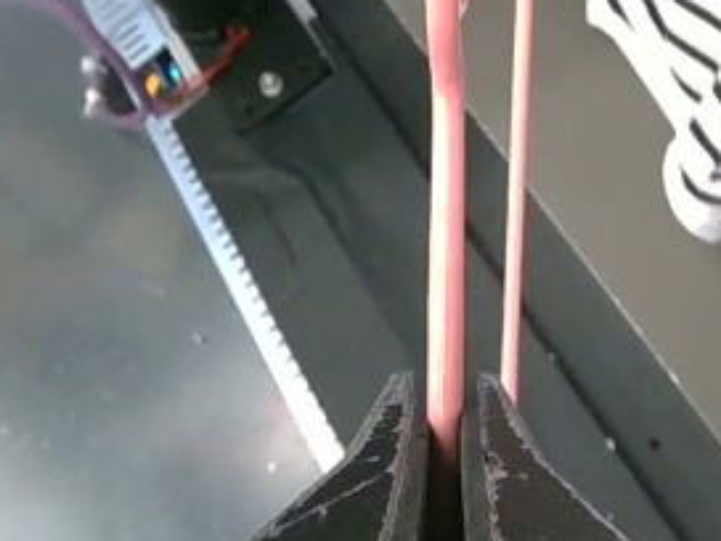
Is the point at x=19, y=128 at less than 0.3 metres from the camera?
Nope.

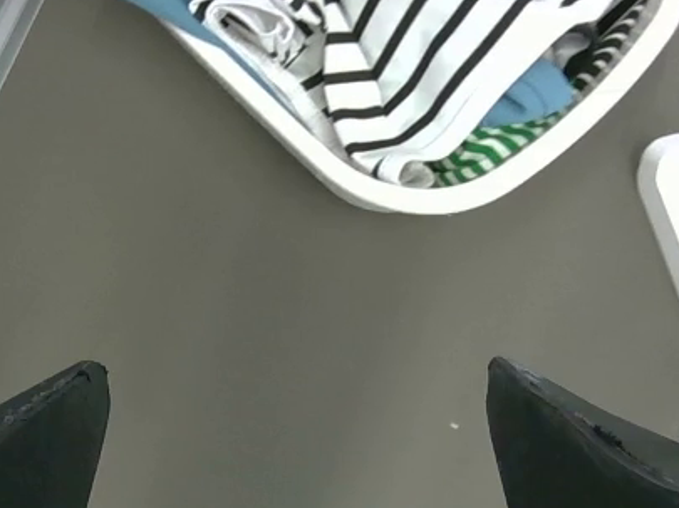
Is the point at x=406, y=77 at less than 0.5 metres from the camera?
Yep.

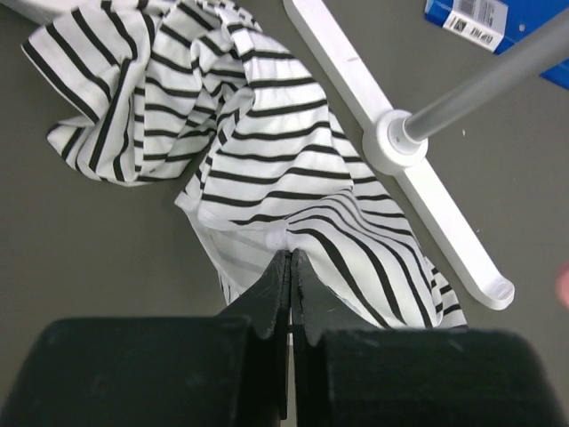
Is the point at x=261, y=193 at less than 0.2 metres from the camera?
Nope.

